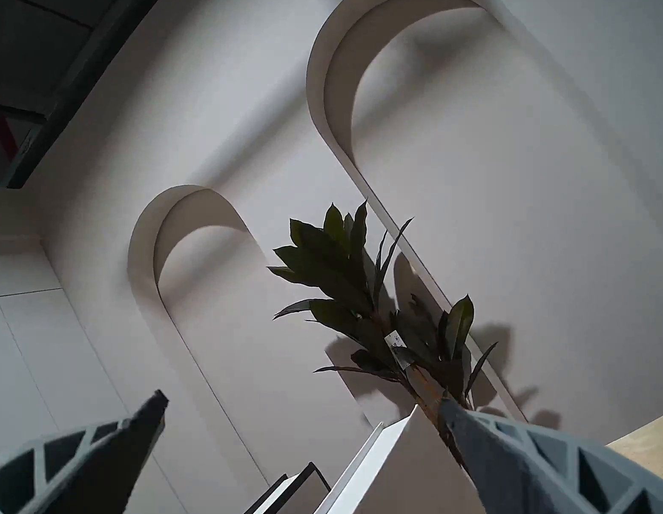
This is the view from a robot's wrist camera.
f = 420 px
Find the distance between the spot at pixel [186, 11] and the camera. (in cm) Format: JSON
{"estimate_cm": 189}
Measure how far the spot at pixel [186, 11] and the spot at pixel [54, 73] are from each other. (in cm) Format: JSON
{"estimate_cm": 278}
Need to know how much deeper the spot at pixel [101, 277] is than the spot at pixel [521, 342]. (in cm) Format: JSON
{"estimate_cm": 56}
